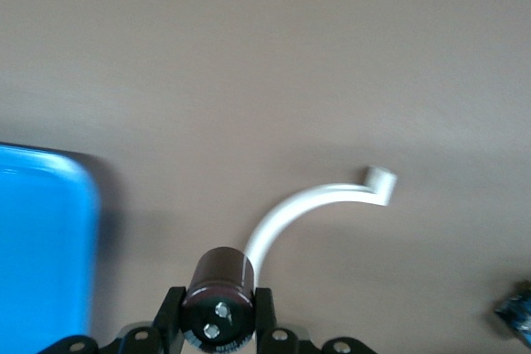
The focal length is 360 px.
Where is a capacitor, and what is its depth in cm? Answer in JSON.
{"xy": [217, 320], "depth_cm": 13.8}
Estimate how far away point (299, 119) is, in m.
0.281
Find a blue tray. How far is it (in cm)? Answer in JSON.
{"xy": [22, 206], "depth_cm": 29.3}
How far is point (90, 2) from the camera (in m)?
0.272
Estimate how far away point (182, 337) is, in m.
0.155
